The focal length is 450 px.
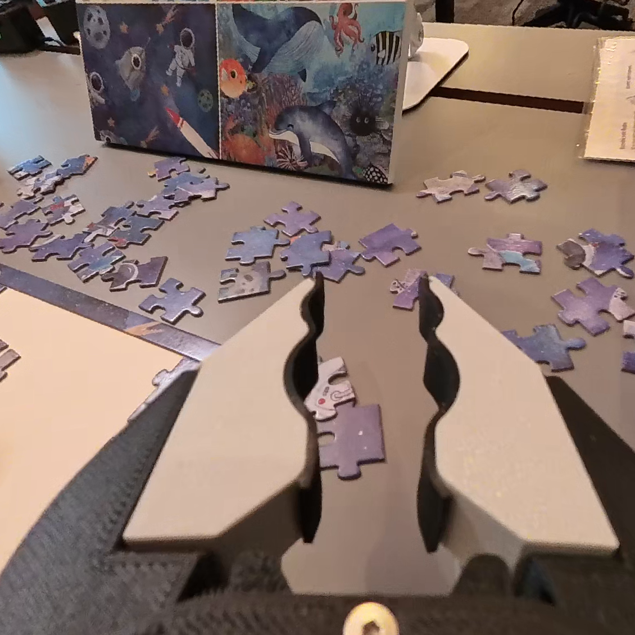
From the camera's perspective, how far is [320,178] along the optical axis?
0.351 m

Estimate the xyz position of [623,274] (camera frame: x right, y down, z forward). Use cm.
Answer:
(16.6, -2.3, 22.6)

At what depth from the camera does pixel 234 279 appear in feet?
0.955

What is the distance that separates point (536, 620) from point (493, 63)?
1.627ft

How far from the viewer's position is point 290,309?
116 mm

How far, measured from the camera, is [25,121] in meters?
0.539

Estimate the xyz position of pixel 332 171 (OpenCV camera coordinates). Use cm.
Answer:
(1.4, -10.8, 33.8)

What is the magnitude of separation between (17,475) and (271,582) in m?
0.221

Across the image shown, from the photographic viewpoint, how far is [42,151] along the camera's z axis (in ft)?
1.561

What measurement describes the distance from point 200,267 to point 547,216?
0.740 ft

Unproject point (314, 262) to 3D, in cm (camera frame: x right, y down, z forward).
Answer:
(0.0, -3.4, 28.3)

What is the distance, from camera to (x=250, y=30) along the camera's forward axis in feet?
1.113

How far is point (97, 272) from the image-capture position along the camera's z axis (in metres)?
0.326

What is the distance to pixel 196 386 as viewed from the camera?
0.305ft

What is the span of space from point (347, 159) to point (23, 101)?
46.3cm

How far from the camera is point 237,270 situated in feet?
0.971
